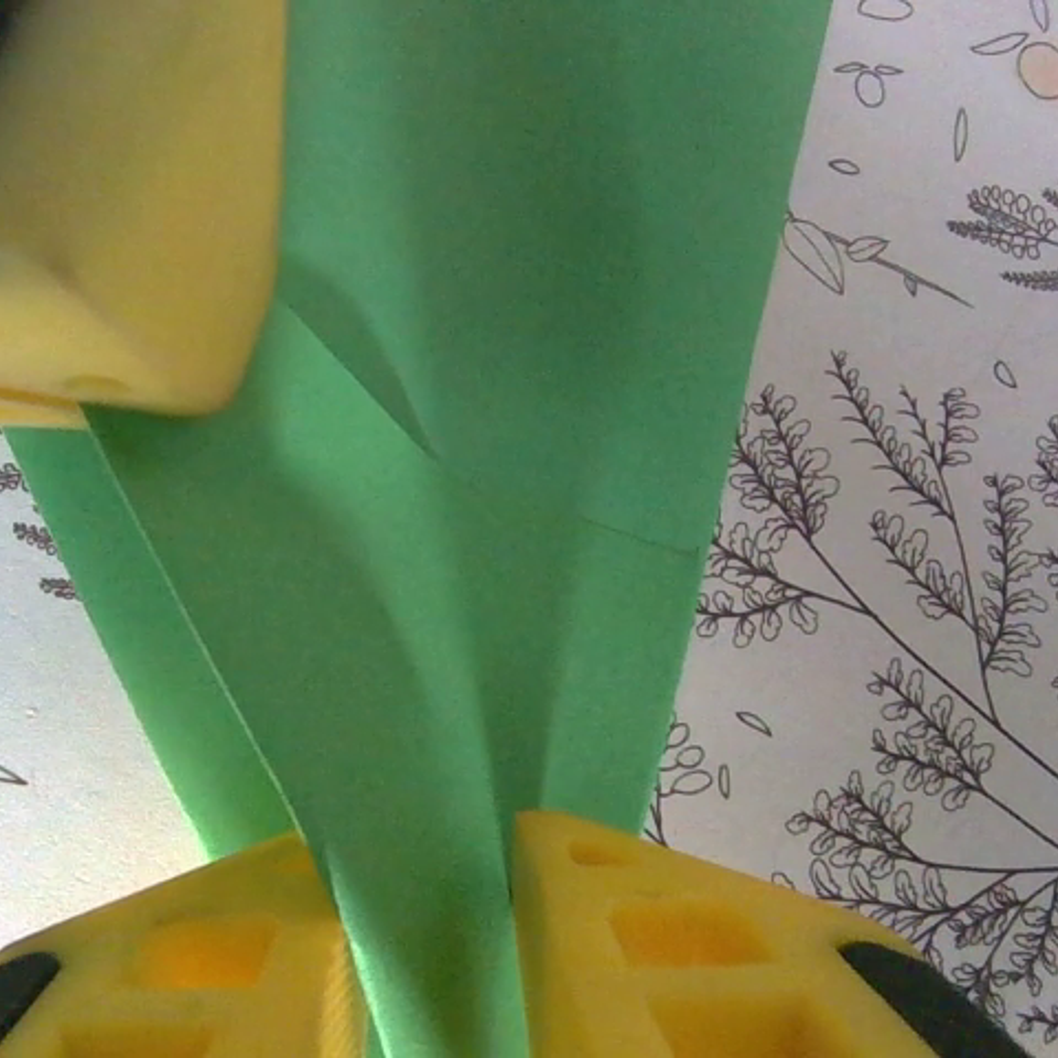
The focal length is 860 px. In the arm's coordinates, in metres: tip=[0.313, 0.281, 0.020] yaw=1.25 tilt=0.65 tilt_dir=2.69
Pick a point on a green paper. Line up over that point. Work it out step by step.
Green paper: at (395, 585)
Going straight down, the gripper lands at: (445, 856)
Gap right in the picture ≈ -0.005 m
Gap up in the picture ≈ 0.030 m
Picture right, in the arm's axes = (cos(yaw), sin(yaw)) = (cos(1.25), sin(1.25)) = (0.315, 0.949)
Picture up, in the arm's axes = (-sin(yaw), cos(yaw)) = (-0.949, 0.315)
Move = gap right × picture right + gap up × picture up = -0.005 × (0.315, 0.949) + 0.030 × (-0.949, 0.315) = (-0.030, 0.005) m
Goal = tip + move = (0.313, 0.281) + (-0.030, 0.005) = (0.283, 0.286) m
Length of the move = √((-0.030)² + 0.005²) = 0.030 m
Lined up to begin with (within 0.02 m)? 0.030 ≥ 0.02, so no
